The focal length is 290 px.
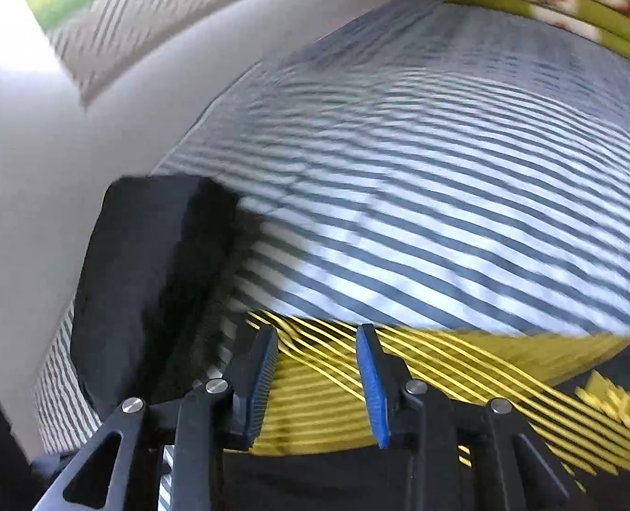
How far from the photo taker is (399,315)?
211 mm

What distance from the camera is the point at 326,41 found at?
58.3 centimetres

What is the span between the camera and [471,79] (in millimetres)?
344

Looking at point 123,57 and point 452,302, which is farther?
point 123,57

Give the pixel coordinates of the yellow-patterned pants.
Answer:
(453, 382)

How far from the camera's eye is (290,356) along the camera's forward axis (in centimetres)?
21.6

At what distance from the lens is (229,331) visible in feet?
0.81

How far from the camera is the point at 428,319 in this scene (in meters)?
0.20

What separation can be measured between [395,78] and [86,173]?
0.53 meters

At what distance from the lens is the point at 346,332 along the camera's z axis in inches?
8.40

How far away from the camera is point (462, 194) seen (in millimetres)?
244

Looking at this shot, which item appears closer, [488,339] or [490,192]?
[488,339]

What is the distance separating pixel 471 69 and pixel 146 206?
1.728ft

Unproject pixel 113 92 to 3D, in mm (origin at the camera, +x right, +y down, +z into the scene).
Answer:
(-328, -267, 328)

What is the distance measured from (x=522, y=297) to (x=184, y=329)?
0.943 ft

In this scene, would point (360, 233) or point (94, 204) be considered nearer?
point (360, 233)

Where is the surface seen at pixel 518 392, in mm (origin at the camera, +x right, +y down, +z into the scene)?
(135, 91, 140)

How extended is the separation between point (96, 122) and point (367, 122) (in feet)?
1.40
